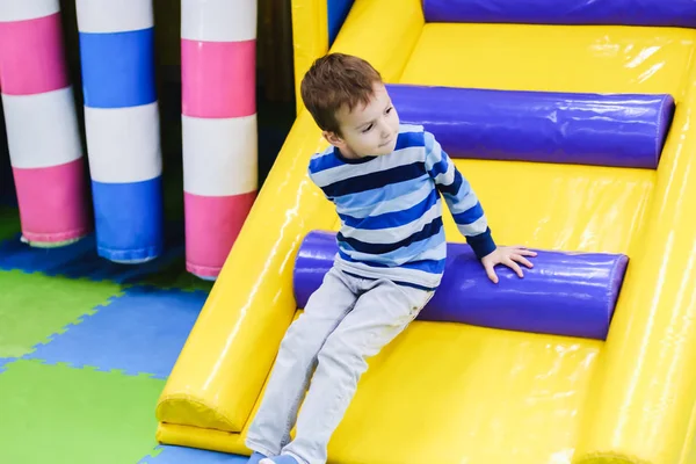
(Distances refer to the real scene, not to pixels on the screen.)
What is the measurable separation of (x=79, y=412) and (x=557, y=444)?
1.17 m

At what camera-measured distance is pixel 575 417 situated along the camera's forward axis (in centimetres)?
321

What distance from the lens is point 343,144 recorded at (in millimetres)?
3203

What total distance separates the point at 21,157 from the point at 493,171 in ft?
5.69

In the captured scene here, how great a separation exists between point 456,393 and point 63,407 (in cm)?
98

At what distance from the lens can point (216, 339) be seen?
11.8ft

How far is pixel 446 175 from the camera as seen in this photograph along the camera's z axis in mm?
3292

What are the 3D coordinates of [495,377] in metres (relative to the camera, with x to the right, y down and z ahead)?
(0.30, 0.30, 3.36)

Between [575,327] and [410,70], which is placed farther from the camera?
[410,70]

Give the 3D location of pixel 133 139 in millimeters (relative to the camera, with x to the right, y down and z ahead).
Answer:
(-628, -271, 4854)

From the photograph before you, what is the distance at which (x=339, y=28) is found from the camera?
4.85m

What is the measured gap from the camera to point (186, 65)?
4605mm

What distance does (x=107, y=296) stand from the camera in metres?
4.85

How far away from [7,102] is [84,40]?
1.47 feet

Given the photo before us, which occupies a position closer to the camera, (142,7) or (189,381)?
(189,381)

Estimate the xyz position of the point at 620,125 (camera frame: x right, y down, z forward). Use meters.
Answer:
(0.64, -0.25, 3.89)

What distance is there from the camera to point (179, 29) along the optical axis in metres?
7.96

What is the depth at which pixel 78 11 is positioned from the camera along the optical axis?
15.6ft

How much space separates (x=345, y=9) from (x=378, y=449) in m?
1.99

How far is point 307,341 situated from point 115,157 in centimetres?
176

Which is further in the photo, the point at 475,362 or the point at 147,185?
the point at 147,185
